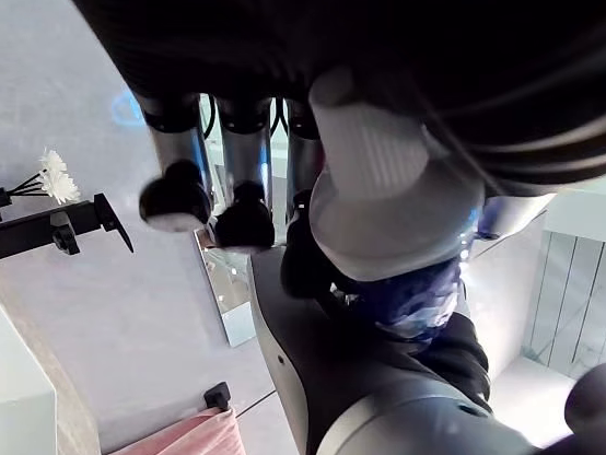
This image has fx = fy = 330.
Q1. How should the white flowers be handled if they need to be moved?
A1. Gently, by the stems

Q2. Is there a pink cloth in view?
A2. Yes, a pink cloth is hanging near the bottom of the view.

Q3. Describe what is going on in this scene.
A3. Black and silver robot fingers are close to the camera, next to a container with a white top and a blue, shiny lower part. Behind them is a pale grey wall with white flowers by a dark shelf or bar. A pink cloth hangs from a dark hook near the bottom of the view.

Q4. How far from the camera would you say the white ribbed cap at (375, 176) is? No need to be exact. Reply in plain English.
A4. 7 centimeters from the camera.

